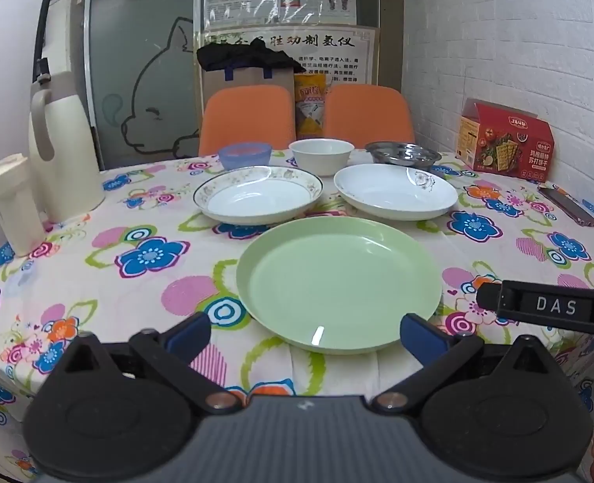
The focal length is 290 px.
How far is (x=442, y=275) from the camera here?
0.266 meters

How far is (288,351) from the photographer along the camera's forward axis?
7.89 inches

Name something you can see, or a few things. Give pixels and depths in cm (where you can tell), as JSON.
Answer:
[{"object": "cream thermos jug", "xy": [60, 148]}, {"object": "steel bowl", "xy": [403, 153]}, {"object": "red cracker box", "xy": [505, 142], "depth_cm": 50.5}, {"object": "gold-rimmed white plate", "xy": [258, 195], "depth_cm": 42.7}, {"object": "black sprig", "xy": [422, 179], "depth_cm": 43.7}, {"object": "blue bowl", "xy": [245, 155]}]

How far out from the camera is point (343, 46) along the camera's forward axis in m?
1.263

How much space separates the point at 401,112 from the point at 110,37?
5.456ft

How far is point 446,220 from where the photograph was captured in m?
0.363

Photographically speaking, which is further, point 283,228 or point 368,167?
point 368,167

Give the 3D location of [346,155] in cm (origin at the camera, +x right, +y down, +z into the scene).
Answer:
(8.5, -14.6, 47.9)

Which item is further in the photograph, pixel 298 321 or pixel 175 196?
pixel 175 196

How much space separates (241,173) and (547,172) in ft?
2.333

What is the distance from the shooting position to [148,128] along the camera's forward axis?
1.462 meters

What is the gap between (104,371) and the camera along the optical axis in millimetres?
63

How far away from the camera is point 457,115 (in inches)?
36.07

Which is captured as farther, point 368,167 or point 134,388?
point 368,167

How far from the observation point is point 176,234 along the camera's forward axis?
1.137ft

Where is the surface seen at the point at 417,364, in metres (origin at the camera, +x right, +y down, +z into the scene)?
(0.086, 0.088, 0.183)

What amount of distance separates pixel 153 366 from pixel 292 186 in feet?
1.267

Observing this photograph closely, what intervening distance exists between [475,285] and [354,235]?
144mm
